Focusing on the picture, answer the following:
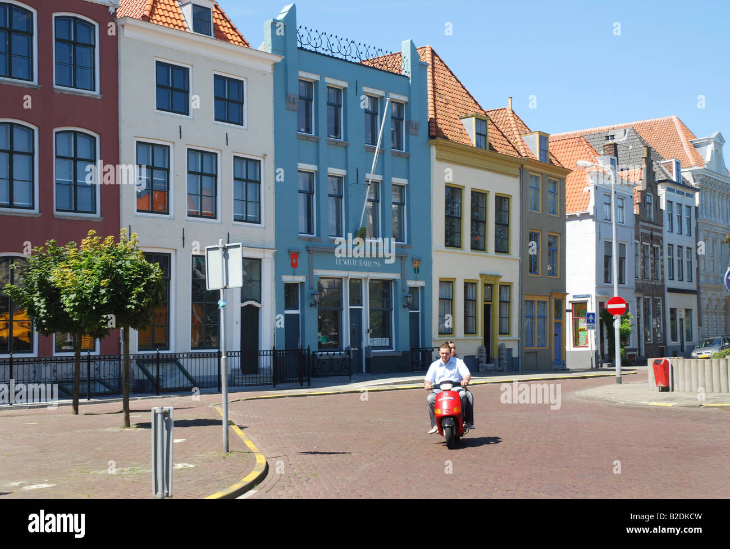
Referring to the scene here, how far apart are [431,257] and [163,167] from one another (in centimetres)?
1331

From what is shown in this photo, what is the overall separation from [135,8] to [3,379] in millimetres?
13156

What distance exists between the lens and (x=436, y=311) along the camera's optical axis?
36.0 meters

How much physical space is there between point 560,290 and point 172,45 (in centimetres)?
2490

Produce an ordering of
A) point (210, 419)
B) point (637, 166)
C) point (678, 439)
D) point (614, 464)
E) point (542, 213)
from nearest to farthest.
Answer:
point (614, 464)
point (678, 439)
point (210, 419)
point (542, 213)
point (637, 166)

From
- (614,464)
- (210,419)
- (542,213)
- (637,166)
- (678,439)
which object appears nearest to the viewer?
(614,464)

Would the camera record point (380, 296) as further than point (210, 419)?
Yes

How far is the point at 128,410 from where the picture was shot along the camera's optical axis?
14.8m

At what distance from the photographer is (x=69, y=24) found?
80.3 feet

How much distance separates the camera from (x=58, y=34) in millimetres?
24281

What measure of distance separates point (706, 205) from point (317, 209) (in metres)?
40.5

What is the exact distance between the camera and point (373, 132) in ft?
112

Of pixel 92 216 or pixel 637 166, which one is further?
pixel 637 166

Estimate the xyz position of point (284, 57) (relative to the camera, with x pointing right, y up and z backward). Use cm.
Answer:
(-289, 784, -3058)

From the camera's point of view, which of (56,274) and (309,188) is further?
(309,188)

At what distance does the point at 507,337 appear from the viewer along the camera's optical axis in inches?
1572

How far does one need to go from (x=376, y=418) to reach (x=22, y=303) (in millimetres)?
7545

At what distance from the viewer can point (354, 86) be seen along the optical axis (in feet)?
109

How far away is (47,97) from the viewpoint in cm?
2395

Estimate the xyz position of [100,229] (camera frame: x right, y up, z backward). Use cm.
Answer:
(-777, 132, -2484)

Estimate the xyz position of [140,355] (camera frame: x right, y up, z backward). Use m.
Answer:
(-6.66, -2.41, -25.02)

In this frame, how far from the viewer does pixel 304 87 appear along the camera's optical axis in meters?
31.7

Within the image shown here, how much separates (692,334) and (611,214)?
15124 mm
